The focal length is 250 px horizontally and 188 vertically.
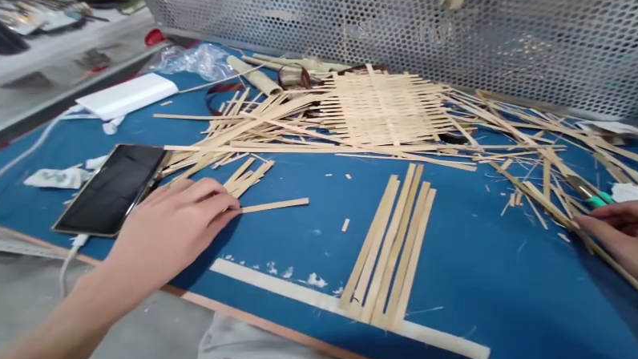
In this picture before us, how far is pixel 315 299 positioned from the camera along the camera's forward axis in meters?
0.26

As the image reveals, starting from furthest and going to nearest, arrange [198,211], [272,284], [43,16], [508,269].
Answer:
[43,16], [508,269], [272,284], [198,211]

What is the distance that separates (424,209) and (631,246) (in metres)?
0.19

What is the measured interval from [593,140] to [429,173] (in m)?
0.33

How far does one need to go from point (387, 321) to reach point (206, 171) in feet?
1.04

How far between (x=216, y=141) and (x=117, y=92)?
22.2 cm

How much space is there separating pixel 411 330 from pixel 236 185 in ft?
0.92

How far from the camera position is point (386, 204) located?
337 mm

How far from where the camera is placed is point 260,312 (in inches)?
9.83

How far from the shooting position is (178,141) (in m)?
0.38

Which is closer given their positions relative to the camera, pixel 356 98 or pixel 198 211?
pixel 198 211

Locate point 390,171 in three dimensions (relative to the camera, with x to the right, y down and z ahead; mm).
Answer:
(105, -17, 375)

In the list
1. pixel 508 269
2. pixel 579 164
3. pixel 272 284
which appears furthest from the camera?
pixel 579 164

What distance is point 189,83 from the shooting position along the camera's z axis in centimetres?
49.6

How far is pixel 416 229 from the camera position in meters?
0.32

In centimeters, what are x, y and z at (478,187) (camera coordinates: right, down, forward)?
(22.9, 1.5, 36.8)

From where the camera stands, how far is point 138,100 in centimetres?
41.9

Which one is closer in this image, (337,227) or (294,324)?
(294,324)

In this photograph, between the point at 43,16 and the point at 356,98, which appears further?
the point at 43,16

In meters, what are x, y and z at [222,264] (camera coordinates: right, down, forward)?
(-0.106, 0.122, 0.275)

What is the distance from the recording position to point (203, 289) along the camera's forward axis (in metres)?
0.26

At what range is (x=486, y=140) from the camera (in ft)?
1.45

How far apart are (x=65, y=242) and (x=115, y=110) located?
272 millimetres
